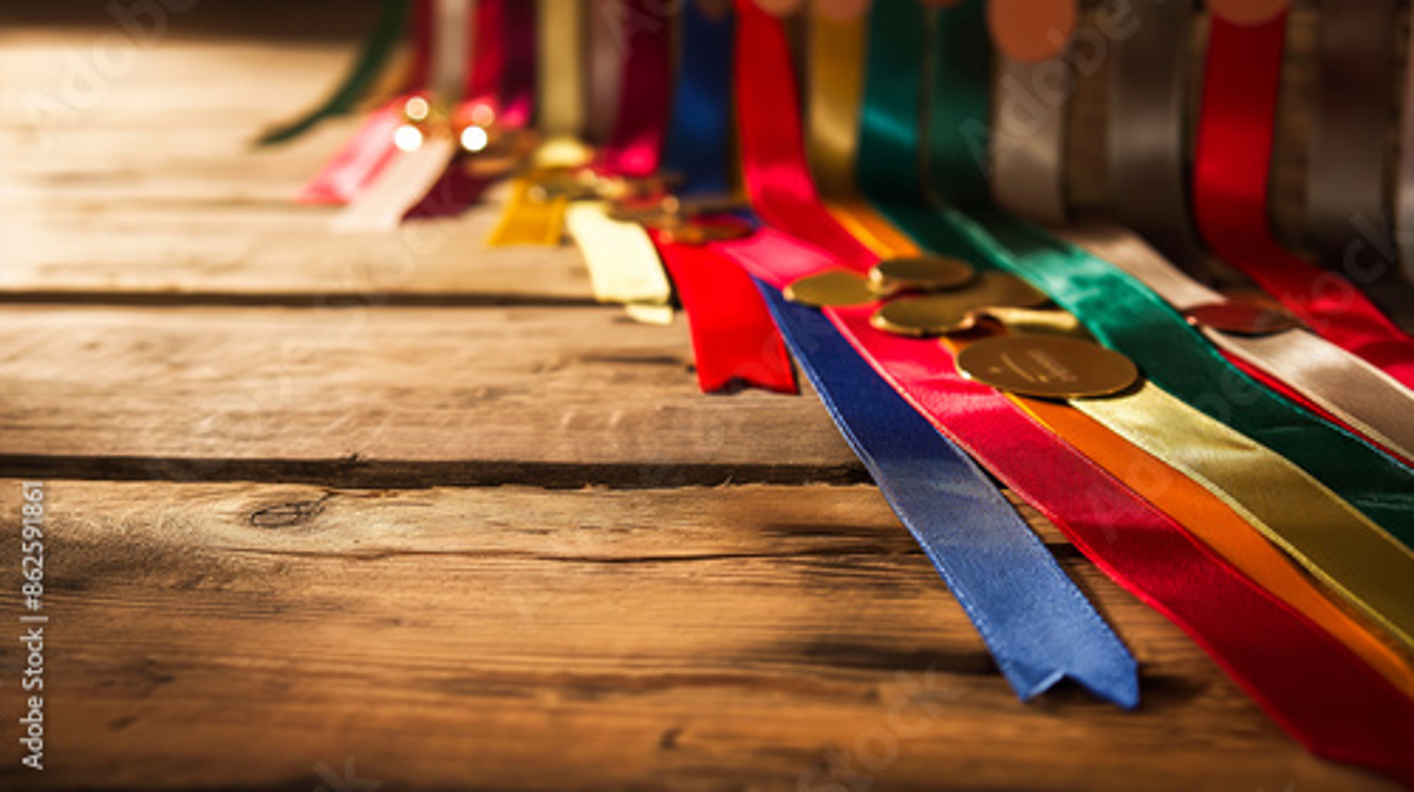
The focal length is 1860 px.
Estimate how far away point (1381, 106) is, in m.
0.66
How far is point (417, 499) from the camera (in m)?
0.51
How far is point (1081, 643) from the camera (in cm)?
44.4
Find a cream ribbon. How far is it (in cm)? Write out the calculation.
Pixel: (1030, 137)
Endpoints: (1030, 216), (1033, 63)
Apparent size = sqrt((1033 - 1030)**2 + (216 - 63)**2) = 153 px
True size ~ 6.0 cm
Distance = focal length * true size / apparent size = 1860 * 6.0 / 153 = 72.9 cm
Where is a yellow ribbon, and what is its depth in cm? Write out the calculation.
Pixel: (620, 261)
Endpoints: (575, 205), (668, 323)
Apparent size = sqrt((668 - 575)**2 + (323 - 205)**2) = 150 px
True size ~ 5.4 cm
Distance = focal length * true size / apparent size = 1860 * 5.4 / 150 = 67.0 cm
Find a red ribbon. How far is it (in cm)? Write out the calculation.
Pixel: (728, 321)
Endpoints: (660, 233), (776, 391)
Apparent size = sqrt((776 - 660)**2 + (391 - 233)**2) = 196 px
True size ~ 6.4 cm
Distance = focal length * true size / apparent size = 1860 * 6.4 / 196 = 60.7 cm
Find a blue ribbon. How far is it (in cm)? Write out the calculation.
Pixel: (962, 524)
Endpoints: (759, 281), (1121, 705)
Apparent size = sqrt((1121 - 759)**2 + (705 - 281)**2) = 558 px
True size ~ 14.3 cm
Distance = focal length * true size / apparent size = 1860 * 14.3 / 558 = 47.7 cm
